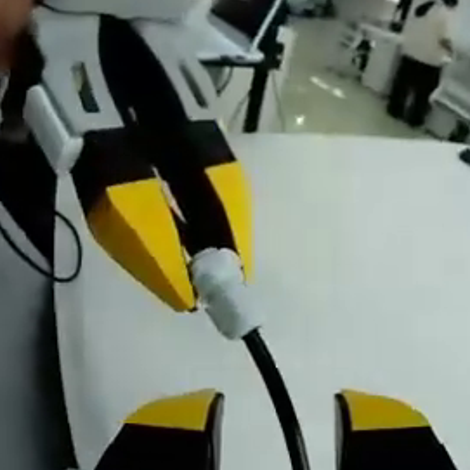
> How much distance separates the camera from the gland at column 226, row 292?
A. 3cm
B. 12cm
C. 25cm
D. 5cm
B
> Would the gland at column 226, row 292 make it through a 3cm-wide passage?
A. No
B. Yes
B
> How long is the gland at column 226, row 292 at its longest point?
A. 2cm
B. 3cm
B
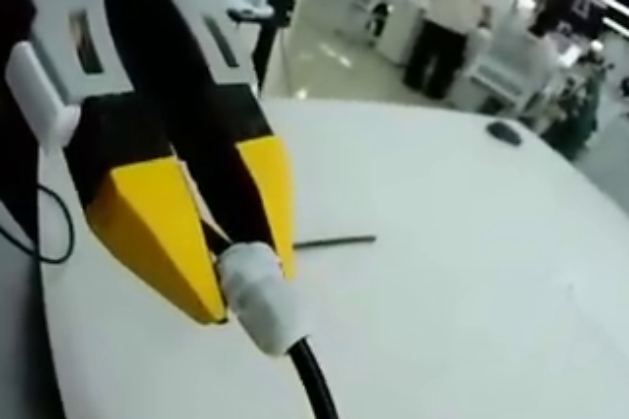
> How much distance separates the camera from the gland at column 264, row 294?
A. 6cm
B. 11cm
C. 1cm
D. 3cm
B
